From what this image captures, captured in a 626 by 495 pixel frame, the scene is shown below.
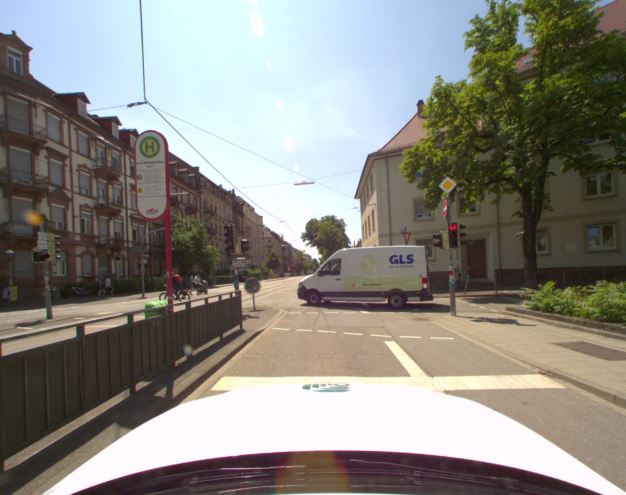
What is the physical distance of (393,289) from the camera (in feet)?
38.4

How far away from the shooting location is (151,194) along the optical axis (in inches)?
188

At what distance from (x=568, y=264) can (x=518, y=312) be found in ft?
41.2

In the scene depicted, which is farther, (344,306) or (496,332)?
(344,306)

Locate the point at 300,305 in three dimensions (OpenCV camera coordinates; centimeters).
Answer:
(-55, 264, 1333)

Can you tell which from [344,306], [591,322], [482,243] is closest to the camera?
[591,322]

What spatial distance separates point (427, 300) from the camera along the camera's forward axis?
37.0ft

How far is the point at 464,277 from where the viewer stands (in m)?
20.6

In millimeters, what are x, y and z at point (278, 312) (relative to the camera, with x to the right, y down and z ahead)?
(-1308, 2426, 11036)

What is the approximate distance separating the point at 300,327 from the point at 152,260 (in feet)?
116

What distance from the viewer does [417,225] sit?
72.8 ft

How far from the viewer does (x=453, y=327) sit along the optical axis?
25.2 feet

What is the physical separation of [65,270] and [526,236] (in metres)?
33.8

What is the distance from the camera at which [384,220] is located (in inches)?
912

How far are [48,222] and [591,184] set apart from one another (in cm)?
3667

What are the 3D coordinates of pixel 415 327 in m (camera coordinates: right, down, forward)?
(2.82, 2.16, 7.82)

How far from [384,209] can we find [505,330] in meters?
17.1

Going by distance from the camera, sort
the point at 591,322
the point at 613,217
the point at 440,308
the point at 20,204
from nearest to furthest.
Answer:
the point at 591,322, the point at 440,308, the point at 613,217, the point at 20,204

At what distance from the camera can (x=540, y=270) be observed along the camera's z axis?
59.0 feet

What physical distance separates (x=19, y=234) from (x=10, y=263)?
396 centimetres

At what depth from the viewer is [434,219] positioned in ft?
71.1

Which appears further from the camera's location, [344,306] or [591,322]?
[344,306]

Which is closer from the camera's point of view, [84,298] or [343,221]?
[84,298]
